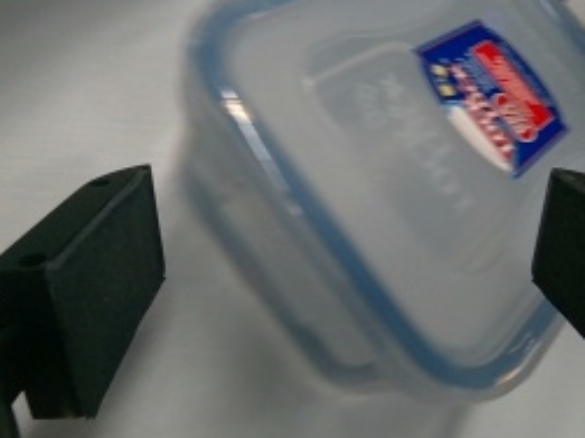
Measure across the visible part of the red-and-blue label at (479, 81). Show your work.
Real size ~ 3.5 cm
Endpoints: (442, 38), (540, 153)
Size in pixels = sqrt((540 - 442)**2 + (153 - 38)**2) = 151 px
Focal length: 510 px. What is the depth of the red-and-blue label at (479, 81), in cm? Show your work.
Depth = focal length * real size / size in pixels = 510 * 3.5 / 151 = 11.8 cm
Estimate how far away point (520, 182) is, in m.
0.111
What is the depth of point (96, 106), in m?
0.133
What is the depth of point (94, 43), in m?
0.141
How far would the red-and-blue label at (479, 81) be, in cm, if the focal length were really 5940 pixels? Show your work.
Depth = focal length * real size / size in pixels = 5940 * 3.5 / 151 = 137.7 cm
